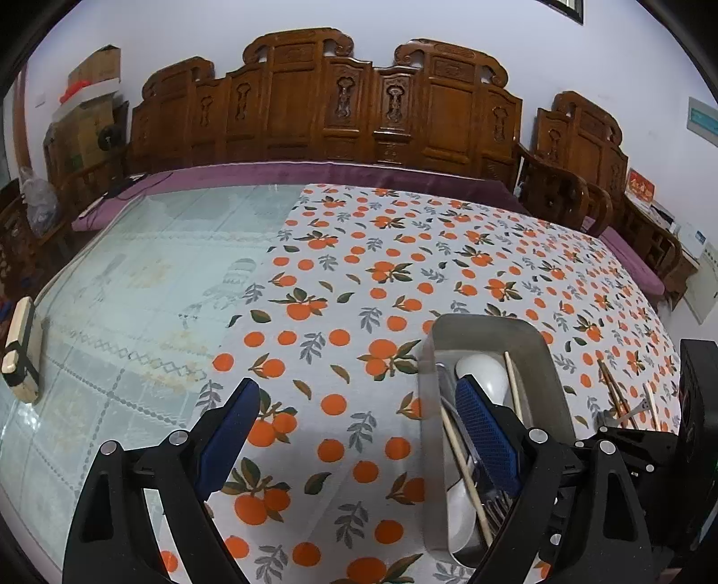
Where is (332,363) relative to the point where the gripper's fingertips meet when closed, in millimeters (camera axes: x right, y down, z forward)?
(-24, 20, 127)

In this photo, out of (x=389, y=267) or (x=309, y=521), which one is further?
(x=389, y=267)

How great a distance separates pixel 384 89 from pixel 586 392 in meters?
1.249

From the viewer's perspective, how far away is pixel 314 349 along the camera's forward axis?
268 millimetres

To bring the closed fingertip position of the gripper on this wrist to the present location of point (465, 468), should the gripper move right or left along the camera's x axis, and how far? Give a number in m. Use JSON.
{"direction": "right", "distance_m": 0.086}

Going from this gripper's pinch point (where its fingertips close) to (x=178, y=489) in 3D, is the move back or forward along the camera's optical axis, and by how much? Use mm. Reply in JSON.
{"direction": "back", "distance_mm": 84}

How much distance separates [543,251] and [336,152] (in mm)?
954

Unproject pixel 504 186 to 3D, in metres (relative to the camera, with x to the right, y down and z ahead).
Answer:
(0.659, -0.540, 1.039)

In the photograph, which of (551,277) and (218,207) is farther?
(218,207)

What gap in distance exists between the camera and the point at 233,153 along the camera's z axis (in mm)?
1081

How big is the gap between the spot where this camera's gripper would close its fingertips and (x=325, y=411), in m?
0.111

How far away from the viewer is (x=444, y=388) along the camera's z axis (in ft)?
0.783

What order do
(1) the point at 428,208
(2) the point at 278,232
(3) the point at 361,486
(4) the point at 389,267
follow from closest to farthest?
1. (3) the point at 361,486
2. (4) the point at 389,267
3. (2) the point at 278,232
4. (1) the point at 428,208

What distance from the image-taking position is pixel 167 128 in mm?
984

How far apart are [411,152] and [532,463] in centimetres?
123.1

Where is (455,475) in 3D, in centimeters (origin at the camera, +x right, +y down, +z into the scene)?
(7.8, 13.6, 18.1)

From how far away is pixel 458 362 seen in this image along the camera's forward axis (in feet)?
0.832

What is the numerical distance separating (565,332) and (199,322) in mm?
473

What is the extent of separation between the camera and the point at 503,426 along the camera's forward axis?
0.252 ft

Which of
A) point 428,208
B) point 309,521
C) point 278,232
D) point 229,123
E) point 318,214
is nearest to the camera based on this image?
point 309,521

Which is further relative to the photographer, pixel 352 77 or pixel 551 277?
pixel 352 77

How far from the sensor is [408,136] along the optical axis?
1015 millimetres

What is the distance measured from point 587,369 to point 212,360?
0.444 m

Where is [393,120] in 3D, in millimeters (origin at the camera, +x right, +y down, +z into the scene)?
(152, -795, 985)

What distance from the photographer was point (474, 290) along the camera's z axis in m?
0.347

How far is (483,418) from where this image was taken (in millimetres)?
87

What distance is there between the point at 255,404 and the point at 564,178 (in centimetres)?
100.7
